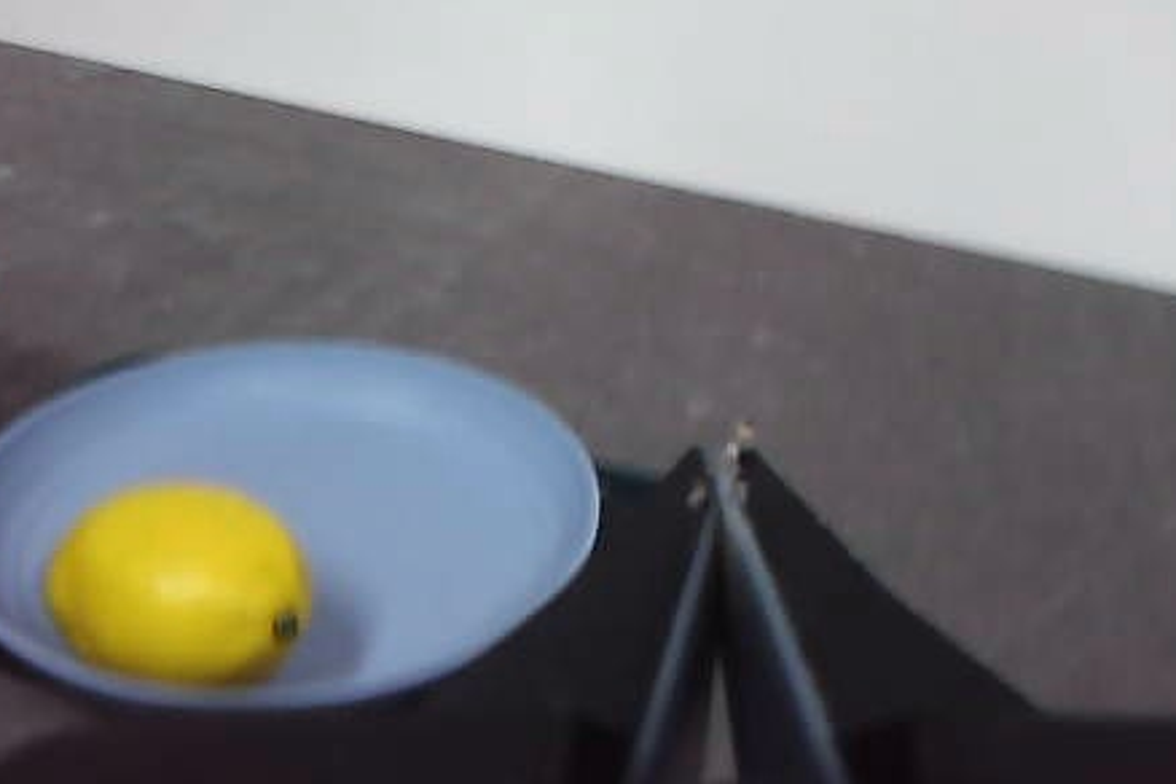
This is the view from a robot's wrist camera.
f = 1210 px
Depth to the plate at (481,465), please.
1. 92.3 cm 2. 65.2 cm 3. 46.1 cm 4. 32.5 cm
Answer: 3
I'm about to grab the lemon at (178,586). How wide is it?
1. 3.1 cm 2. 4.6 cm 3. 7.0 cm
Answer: 3
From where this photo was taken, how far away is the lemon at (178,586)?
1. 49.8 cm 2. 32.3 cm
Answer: 2
